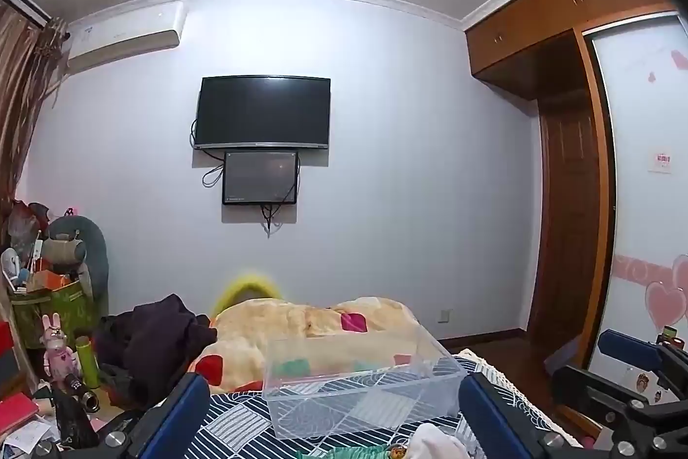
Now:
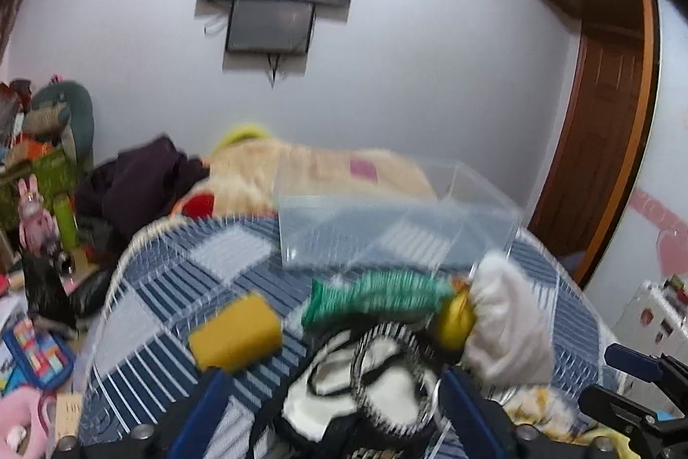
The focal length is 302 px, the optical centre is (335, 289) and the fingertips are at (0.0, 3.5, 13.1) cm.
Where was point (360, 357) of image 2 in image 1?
out of view
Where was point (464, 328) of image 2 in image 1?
out of view
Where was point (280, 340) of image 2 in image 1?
out of view
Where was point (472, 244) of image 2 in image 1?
[432, 400]
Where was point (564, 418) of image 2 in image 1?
out of view
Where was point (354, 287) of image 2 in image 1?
out of view
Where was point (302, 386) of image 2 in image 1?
out of view
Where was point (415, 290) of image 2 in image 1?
out of view
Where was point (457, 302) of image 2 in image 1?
out of view
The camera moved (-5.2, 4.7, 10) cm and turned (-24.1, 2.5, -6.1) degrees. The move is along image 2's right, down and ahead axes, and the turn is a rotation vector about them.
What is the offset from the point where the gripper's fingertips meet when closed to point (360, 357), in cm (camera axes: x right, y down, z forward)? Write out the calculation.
Match in image 1: out of view, so can't triangulate
Depth ≈ 17.9 cm
Right of the camera = (x − centre x) × depth ÷ focal length = (360 − 335) × 17.9 ÷ 302 = 1.5 cm
Down from the camera = (y − centre y) × depth ÷ focal length = (357 − 289) × 17.9 ÷ 302 = 4.0 cm
Offset = (right, down, depth) − fingertips = (1.5, 4.0, 17.9) − (0.0, 3.5, 13.1) = (1.5, 0.5, 4.8) cm
Is that point where the fingertips would close? no
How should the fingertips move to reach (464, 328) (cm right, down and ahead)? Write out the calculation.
Match in image 1: out of view, so can't triangulate
Depth ≈ 19.4 cm
Right of the camera ≈ 8.9 cm
Down from the camera ≈ 2.7 cm
Offset = (right, down, depth) − fingertips = (8.9, 2.7, 19.4) − (0.0, 3.5, 13.1) = (8.9, -0.8, 6.3) cm
Is that point where the fingertips would close? no
